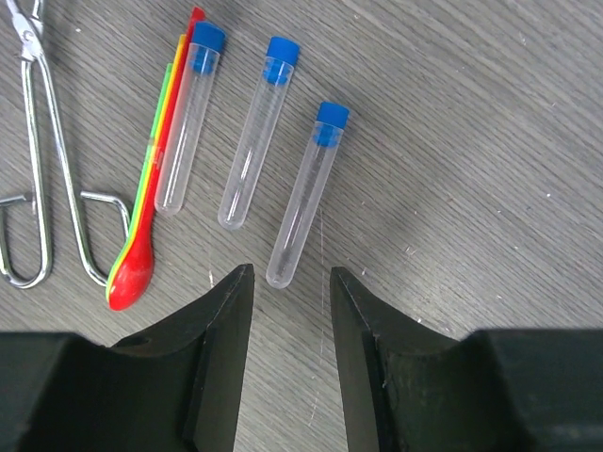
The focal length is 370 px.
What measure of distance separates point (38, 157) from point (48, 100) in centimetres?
2.8

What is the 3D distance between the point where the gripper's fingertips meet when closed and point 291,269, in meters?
0.03

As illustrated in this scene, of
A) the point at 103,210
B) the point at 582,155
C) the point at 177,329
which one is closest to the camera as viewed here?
the point at 177,329

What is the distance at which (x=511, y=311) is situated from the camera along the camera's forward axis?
16.6cm

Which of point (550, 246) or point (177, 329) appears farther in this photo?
point (550, 246)

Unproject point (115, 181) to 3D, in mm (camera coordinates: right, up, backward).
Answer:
(-88, 24, -179)

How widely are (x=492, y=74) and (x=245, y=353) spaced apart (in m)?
0.15

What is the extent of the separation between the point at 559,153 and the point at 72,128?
22.1 centimetres

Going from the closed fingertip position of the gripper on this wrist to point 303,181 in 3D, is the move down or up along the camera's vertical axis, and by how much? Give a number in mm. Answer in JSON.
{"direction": "up", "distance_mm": 40}

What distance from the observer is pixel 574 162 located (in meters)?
0.15

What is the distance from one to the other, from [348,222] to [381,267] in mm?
26

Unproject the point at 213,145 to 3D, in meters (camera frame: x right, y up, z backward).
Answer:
(-0.038, 0.039, -0.171)

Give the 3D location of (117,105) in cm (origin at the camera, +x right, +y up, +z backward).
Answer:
(-8.5, 5.9, -17.3)

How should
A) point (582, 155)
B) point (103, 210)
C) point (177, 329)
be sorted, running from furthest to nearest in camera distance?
point (103, 210) > point (582, 155) > point (177, 329)

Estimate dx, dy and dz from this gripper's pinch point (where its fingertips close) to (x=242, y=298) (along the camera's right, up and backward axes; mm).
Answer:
(-15, -4, 30)

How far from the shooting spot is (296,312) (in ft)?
0.58

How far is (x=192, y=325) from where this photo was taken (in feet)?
0.28

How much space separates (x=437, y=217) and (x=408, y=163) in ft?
0.09

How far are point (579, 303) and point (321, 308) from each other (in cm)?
11.5

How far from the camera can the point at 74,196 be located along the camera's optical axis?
0.586ft

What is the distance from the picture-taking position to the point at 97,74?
0.17 meters

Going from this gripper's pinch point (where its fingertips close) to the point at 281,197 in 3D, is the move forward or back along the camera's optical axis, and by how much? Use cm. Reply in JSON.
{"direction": "forward", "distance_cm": 2.1}

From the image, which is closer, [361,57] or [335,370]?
[361,57]

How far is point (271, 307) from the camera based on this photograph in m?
0.18

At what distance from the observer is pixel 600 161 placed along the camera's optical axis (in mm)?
154

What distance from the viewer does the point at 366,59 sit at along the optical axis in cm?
15.8

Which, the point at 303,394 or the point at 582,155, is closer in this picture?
the point at 582,155
